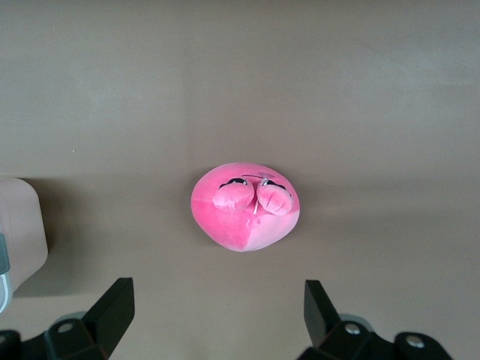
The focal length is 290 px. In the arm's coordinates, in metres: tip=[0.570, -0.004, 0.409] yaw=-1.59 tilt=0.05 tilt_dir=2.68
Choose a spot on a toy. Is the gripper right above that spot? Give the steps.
Toy: at (245, 206)
Going straight down, the gripper lands at: (235, 200)
Offset right in the picture ≈ 0.013 m
Offset up in the picture ≈ -0.018 m
Picture right, in the arm's axes = (cos(yaw), sin(yaw)) = (cos(-1.59), sin(-1.59)) = (-0.019, -1.000)
Picture up, in the arm's axes = (-sin(yaw), cos(yaw)) = (1.000, -0.019)
Move = offset right × picture right + offset up × picture up = 0.013 × (-0.019, -1.000) + (-0.018) × (1.000, -0.019) = (-0.018, -0.013) m
Target = tip + move = (0.570, -0.004) + (-0.018, -0.013) = (0.552, -0.017) m
Length of the move = √((-0.018)² + (-0.013)²) = 0.022 m
Lined up (within 0.02 m)? 0.022 ≥ 0.02, so no
